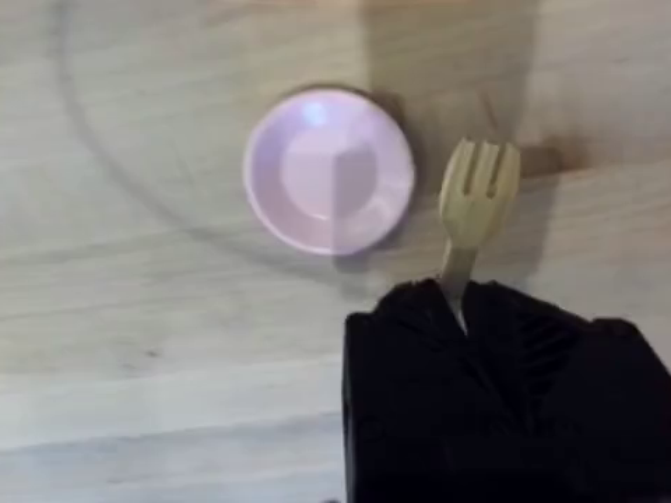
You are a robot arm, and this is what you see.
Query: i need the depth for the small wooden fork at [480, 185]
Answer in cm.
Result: 19.0 cm.
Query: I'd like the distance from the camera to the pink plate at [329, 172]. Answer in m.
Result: 0.243 m.
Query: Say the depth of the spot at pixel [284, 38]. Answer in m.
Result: 0.220 m.
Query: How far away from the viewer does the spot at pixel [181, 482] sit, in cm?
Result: 36.2 cm.
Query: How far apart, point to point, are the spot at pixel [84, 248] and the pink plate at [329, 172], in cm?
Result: 14.0 cm.
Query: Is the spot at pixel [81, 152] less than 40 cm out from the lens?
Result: Yes.
